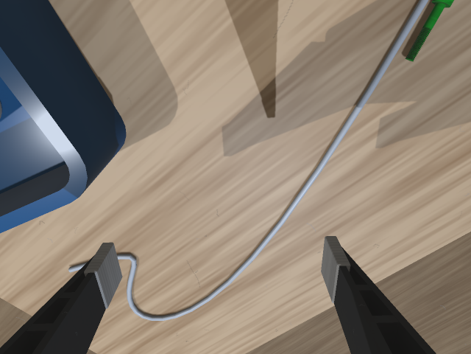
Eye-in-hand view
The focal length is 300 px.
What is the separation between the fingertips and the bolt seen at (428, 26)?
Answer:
16.2cm
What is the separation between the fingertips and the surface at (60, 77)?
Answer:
11.1cm
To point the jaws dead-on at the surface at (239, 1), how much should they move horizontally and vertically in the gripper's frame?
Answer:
right by 0.9cm, up by 10.2cm
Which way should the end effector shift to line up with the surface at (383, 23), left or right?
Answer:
right
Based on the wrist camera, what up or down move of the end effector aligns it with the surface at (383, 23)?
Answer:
up by 9.1cm
